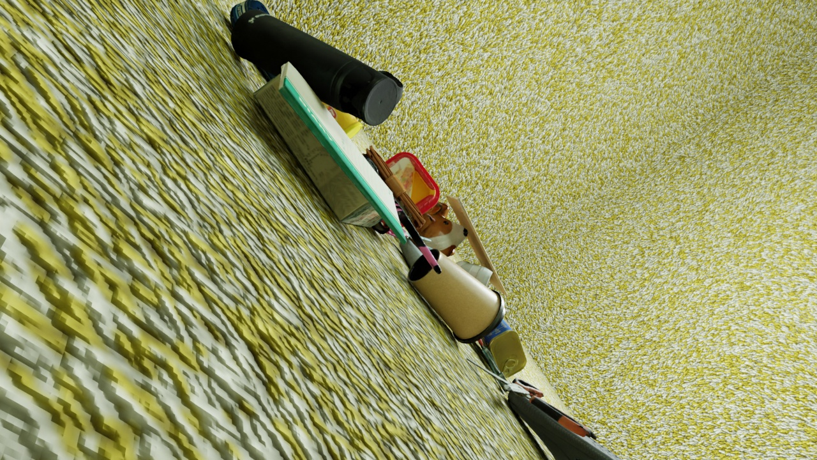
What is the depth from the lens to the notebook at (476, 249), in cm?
115.9
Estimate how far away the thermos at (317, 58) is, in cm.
74.1
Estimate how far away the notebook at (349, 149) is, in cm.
65.5
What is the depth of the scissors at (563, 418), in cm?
85.3
